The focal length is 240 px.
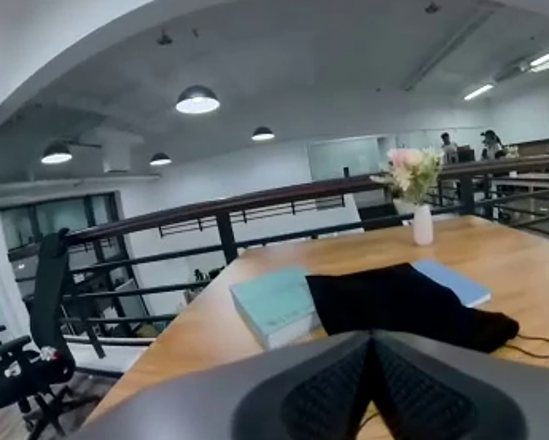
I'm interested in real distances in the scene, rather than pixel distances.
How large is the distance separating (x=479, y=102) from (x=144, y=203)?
31.003ft

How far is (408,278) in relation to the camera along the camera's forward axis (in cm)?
40.8

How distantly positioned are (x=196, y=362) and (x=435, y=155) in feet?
2.133

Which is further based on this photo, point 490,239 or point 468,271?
point 490,239

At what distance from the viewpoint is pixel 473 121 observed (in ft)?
15.144

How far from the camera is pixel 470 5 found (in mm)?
1915

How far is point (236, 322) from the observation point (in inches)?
18.89

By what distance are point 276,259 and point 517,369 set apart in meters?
0.805

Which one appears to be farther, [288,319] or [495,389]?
[288,319]

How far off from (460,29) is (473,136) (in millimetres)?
3354

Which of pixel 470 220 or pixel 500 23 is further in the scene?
pixel 500 23

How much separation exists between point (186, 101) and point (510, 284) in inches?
125.14

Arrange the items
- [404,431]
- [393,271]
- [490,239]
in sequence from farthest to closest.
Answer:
[490,239] → [393,271] → [404,431]

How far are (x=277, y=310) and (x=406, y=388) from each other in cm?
36.6

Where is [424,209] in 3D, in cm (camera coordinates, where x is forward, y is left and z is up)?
(59.9, -42.5, 3.0)

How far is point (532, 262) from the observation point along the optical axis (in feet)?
1.061

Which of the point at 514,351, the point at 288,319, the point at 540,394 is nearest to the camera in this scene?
the point at 540,394

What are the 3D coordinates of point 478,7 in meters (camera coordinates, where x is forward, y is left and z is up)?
(1.879, -2.554, 3.187)

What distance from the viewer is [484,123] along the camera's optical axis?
4449mm

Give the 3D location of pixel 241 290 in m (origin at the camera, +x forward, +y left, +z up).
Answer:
(0.545, 0.078, -0.154)

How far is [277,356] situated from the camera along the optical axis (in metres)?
0.087

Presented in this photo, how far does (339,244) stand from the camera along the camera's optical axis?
84.0cm

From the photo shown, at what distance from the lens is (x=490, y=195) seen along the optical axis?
2.179m
